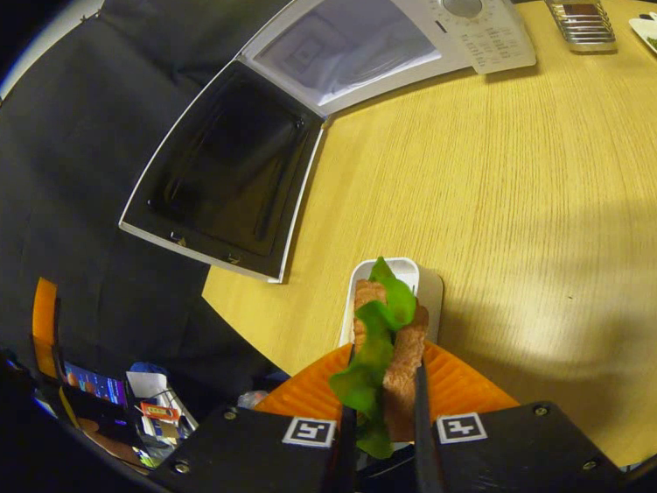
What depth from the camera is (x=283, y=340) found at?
0.351 metres

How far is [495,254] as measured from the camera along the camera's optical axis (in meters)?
0.192

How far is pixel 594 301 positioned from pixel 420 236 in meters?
0.167

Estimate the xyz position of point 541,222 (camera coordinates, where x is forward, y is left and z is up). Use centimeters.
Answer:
(16.9, -16.1, 1.8)

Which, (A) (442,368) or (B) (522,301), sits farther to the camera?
(B) (522,301)

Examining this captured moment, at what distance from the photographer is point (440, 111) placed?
0.282 metres

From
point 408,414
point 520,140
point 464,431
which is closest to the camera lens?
point 464,431

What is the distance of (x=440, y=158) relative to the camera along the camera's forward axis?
261 millimetres

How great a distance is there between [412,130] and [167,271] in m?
1.203

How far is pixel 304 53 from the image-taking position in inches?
13.81

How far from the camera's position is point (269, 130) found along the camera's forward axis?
0.386m

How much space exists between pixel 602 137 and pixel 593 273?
13.6 centimetres

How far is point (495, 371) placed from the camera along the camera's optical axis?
6.36 inches

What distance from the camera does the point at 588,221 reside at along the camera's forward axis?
13.9 cm

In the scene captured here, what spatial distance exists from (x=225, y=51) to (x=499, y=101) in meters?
0.862

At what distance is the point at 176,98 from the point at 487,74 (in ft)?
3.419

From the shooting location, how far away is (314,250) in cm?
36.2

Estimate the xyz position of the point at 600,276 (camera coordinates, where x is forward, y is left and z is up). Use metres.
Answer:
(0.124, -0.181, -0.028)

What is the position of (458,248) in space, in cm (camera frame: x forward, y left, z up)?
(21.9, -10.9, -0.3)

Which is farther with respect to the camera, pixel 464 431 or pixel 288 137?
pixel 288 137

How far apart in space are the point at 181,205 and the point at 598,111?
44.4cm

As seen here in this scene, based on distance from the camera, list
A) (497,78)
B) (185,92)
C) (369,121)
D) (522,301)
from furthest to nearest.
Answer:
(185,92)
(369,121)
(497,78)
(522,301)
